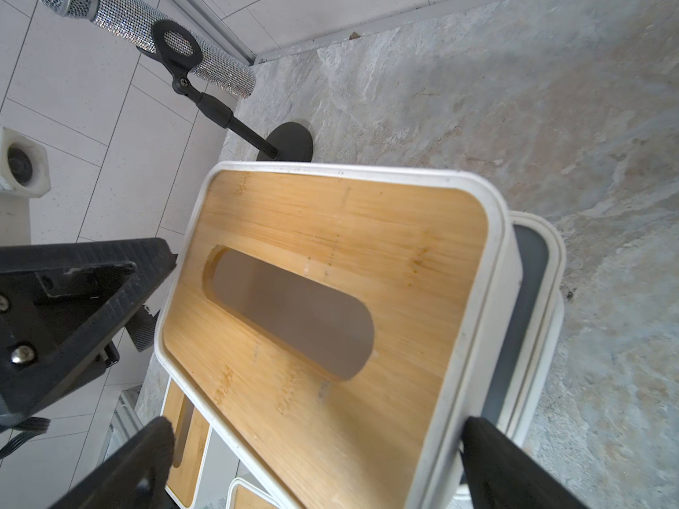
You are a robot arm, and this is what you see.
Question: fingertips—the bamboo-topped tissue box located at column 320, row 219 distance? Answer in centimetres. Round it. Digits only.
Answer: 8

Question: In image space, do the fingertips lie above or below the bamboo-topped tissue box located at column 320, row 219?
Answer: below

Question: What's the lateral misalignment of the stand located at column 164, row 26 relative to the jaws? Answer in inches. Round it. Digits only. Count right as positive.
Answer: -6

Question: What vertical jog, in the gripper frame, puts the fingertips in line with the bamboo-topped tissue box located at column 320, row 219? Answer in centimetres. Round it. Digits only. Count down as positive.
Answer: -4

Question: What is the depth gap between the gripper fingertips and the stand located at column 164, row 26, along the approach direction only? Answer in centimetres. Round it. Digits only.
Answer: 32

